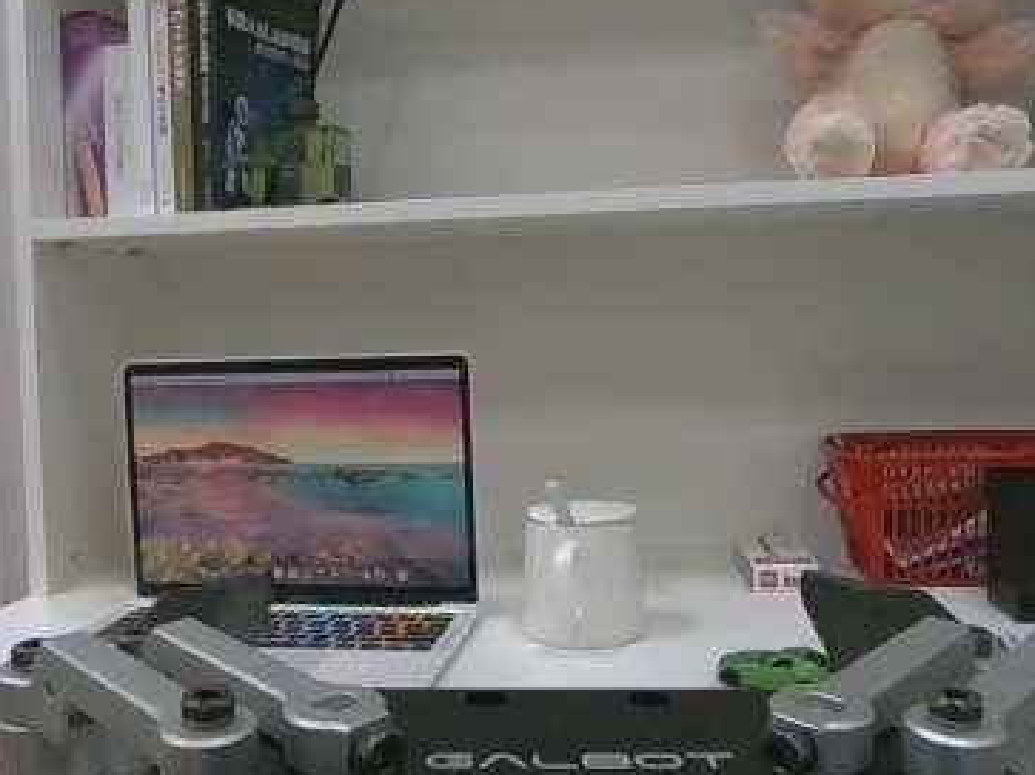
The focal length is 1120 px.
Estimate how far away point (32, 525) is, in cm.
102.6
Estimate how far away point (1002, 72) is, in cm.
98.0
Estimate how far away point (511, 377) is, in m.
1.19
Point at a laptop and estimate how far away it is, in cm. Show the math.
Location: (317, 471)
Edge pixels: (132, 527), (471, 519)
Size in pixels = sqrt((471 - 132)^2 + (527 - 519)^2) = 339 px
Actual size: about 29.6 cm
Depth = focal length * actual size / size in pixels = 1120 * 29.6 / 339 = 97.8 cm
